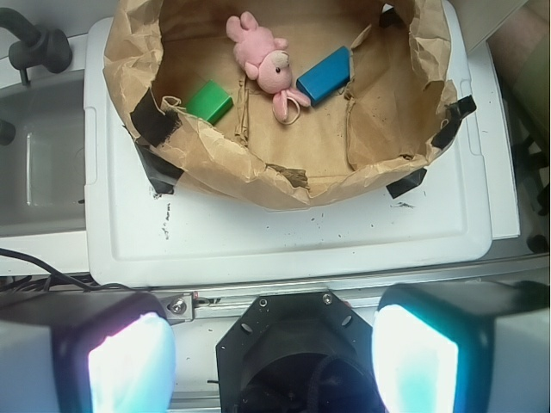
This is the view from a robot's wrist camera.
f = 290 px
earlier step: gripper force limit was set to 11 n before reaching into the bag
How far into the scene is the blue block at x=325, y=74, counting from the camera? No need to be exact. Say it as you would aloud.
Two hundred seventy-three millimetres
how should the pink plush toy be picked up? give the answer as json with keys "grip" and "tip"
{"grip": "gentle pinch around the body", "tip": "it's soft, so let it squish a bit and don't tug on the ears or limbs"}
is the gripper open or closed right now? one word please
open
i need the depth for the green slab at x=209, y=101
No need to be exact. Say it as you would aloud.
Two hundred seventy millimetres
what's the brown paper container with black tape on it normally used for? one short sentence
it's used for holding or carrying things.
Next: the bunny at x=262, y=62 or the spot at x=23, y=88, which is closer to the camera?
The bunny at x=262, y=62
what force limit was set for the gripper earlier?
it was 11 n
